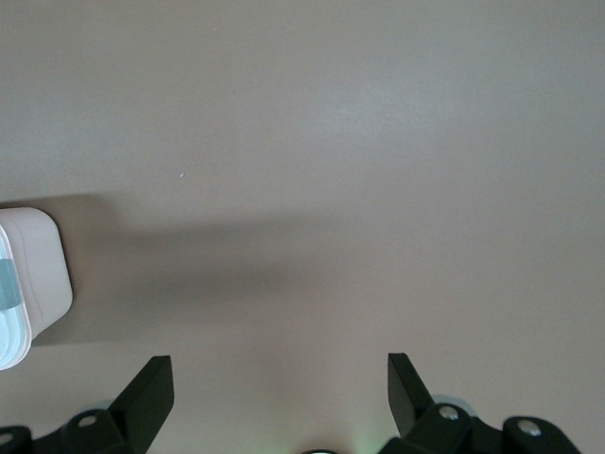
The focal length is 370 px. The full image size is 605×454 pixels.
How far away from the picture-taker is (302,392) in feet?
2.156

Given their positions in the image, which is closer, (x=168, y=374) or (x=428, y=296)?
(x=168, y=374)

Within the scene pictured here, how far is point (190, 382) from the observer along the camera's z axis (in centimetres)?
66.4

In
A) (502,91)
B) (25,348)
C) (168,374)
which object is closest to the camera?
(168,374)

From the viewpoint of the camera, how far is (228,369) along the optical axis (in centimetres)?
65.5

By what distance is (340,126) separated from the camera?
564mm

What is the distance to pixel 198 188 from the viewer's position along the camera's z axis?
23.37 inches

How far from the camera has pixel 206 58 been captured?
0.554 m

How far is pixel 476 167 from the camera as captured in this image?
1.861 ft

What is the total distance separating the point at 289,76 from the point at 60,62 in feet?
1.179

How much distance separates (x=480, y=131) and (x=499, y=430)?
0.541 metres

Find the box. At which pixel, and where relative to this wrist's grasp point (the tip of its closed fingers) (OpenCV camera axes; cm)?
[33, 274], offset (-38.2, 0.7, 36.1)

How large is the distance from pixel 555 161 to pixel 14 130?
860mm

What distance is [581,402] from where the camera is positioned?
0.636 metres

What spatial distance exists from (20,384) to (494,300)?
872 mm

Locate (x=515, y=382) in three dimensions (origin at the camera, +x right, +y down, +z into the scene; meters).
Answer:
(0.370, 0.270, 0.635)

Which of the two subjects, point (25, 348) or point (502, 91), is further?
point (502, 91)

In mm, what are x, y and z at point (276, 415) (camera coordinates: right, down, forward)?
(-52, 344, 669)
